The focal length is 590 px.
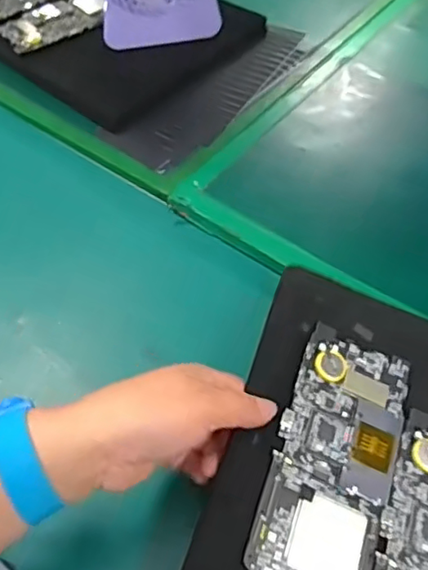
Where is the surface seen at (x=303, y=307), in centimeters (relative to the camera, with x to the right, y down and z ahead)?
(6.2, 1.4, 41.8)

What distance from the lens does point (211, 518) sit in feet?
1.16

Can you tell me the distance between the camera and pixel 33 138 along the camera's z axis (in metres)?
0.75

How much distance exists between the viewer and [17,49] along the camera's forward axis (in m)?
0.65

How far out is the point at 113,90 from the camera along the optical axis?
650 mm

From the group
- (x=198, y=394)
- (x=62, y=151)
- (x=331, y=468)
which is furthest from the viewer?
(x=62, y=151)

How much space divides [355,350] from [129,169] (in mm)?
289

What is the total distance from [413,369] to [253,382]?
113 mm

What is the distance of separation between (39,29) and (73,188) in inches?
8.06

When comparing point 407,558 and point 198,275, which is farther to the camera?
point 198,275

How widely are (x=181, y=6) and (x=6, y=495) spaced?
20.77 inches

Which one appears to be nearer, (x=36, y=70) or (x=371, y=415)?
(x=371, y=415)

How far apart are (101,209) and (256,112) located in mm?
277

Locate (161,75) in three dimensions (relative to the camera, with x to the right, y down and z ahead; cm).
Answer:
(-6.0, -23.9, 65.4)

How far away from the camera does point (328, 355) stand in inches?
15.75

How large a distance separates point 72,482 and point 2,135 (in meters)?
0.55

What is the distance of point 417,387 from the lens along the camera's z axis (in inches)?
16.13

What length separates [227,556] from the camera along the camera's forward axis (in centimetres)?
34.7

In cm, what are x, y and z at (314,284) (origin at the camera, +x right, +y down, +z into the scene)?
(7.1, -0.1, 42.5)

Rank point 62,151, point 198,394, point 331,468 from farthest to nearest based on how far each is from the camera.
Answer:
point 62,151, point 331,468, point 198,394

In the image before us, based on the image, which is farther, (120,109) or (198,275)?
(198,275)

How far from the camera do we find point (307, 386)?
39.0cm

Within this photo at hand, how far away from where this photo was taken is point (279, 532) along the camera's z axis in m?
0.35
